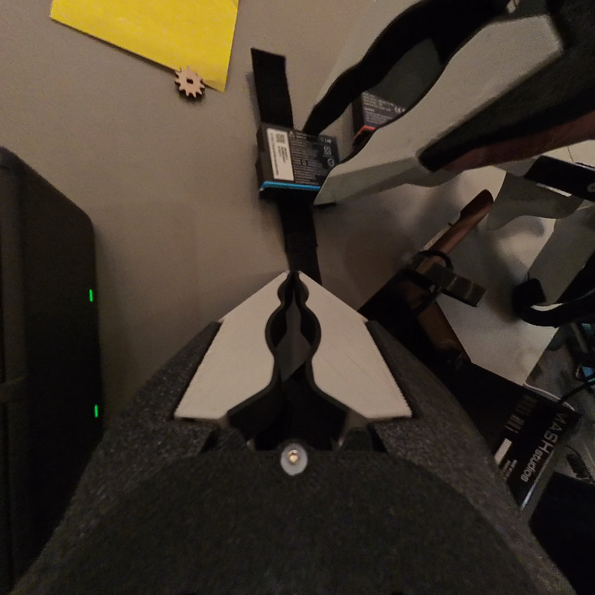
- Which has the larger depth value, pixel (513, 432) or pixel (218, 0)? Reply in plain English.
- Depth comparison of pixel (513, 432) and pixel (218, 0): the farther is pixel (513, 432).
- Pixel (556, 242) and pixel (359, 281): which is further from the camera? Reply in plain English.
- Of pixel (556, 242) and pixel (359, 281), the one with the larger depth is pixel (556, 242).
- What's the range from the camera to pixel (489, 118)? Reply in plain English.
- Pixel (489, 118) lies at roughly 79 mm from the camera.
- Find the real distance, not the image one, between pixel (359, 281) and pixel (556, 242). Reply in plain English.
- The vector from pixel (359, 281) to pixel (556, 242) has a length of 186 mm.
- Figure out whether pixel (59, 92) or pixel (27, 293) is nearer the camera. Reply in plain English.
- From the camera's viewpoint, the closer of pixel (27, 293) and pixel (59, 92) is pixel (27, 293).
